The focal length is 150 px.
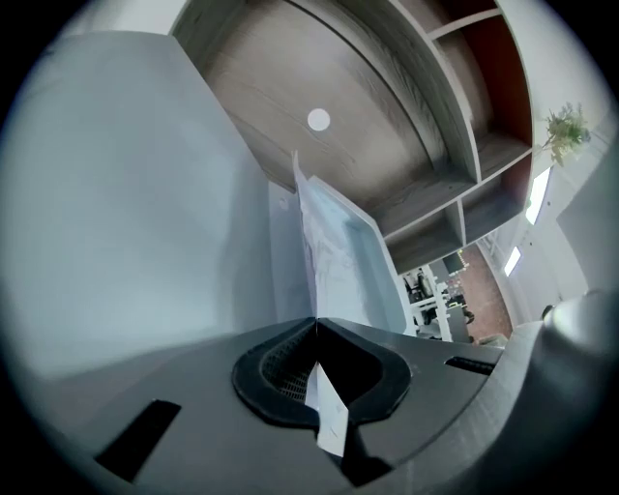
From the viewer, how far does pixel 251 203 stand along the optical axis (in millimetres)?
163

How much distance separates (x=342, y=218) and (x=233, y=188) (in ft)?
0.789

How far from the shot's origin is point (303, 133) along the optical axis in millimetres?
292

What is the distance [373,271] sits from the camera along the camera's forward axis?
12.00 inches

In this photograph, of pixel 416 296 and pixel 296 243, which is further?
pixel 416 296

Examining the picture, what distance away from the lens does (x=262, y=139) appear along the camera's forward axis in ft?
0.939

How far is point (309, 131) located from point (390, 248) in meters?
0.540

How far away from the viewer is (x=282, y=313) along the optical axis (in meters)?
0.149

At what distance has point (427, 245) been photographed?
483 millimetres

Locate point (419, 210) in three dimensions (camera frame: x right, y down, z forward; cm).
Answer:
(27.0, -9.4, 31.6)

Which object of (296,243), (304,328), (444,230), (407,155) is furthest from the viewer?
(444,230)

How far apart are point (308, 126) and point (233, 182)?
26.0cm

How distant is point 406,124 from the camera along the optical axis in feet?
0.802

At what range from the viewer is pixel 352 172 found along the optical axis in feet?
1.191

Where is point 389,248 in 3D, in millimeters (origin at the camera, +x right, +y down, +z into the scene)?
(337, 7, 597)

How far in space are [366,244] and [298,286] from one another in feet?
0.741

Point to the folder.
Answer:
(309, 244)

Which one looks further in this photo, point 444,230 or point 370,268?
point 444,230
